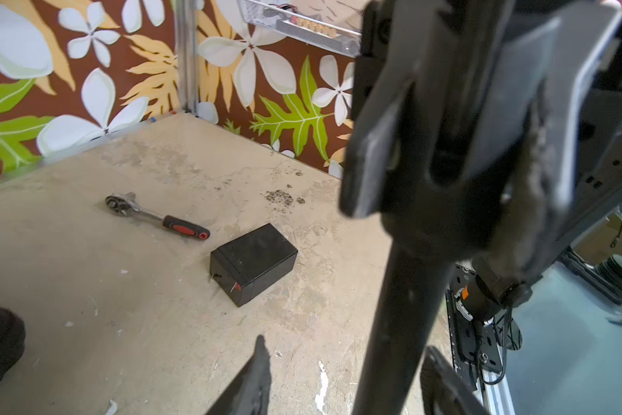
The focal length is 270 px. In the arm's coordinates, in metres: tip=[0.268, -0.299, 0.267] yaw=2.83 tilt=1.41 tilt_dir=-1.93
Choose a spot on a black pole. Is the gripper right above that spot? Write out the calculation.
Black pole: pixel (396, 328)
Going straight down, the gripper lands at: (350, 363)
Error right in the image ≈ 0.002 m
Error up in the image ≈ -0.007 m, ignoring height (the point only appears above the landing spot because of the viewpoint)
Image right, in the arm's axes = (cos(yaw), sin(yaw)) = (cos(2.83), sin(2.83)) = (-0.952, 0.307)
Image up, in the arm's axes = (-sin(yaw), cos(yaw)) = (-0.307, -0.952)
Move = error right * image right + error up * image up = 0.002 * (-0.952, 0.307) + (-0.007) * (-0.307, -0.952) = (0.000, 0.007) m
New position = tip + move = (0.268, -0.299) + (0.000, 0.007) = (0.268, -0.292) m
Length of the move = sqrt(0.000^2 + 0.007^2) = 0.007 m
Lined up (within 0.02 m)? 0.007 < 0.02, so yes
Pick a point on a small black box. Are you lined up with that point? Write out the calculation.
Small black box: pixel (253, 262)
Going straight down, the gripper lands at: (350, 363)
Error right in the image ≈ -0.074 m
Error up in the image ≈ 0.209 m
Image right, in the arm's axes = (cos(yaw), sin(yaw)) = (cos(2.83), sin(2.83)) = (-0.952, 0.307)
Image up, in the arm's axes = (-sin(yaw), cos(yaw)) = (-0.307, -0.952)
Move = error right * image right + error up * image up = -0.074 * (-0.952, 0.307) + 0.209 * (-0.307, -0.952) = (0.006, -0.222) m
New position = tip + move = (0.268, -0.299) + (0.006, -0.222) = (0.274, -0.521) m
Length of the move = sqrt(0.006^2 + (-0.222)^2) = 0.222 m
Lined up (within 0.02 m)? 0.222 >= 0.02, so no
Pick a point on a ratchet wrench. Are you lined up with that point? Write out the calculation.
Ratchet wrench: pixel (157, 218)
Going straight down, the gripper lands at: (350, 363)
Error right in the image ≈ -0.235 m
Error up in the image ≈ 0.276 m
Image right, in the arm's axes = (cos(yaw), sin(yaw)) = (cos(2.83), sin(2.83)) = (-0.952, 0.307)
Image up, in the arm's axes = (-sin(yaw), cos(yaw)) = (-0.307, -0.952)
Move = error right * image right + error up * image up = -0.235 * (-0.952, 0.307) + 0.276 * (-0.307, -0.952) = (0.139, -0.335) m
New position = tip + move = (0.268, -0.299) + (0.139, -0.335) = (0.407, -0.634) m
Length of the move = sqrt(0.139^2 + (-0.335)^2) = 0.363 m
Lined up (within 0.02 m)? 0.363 >= 0.02, so no
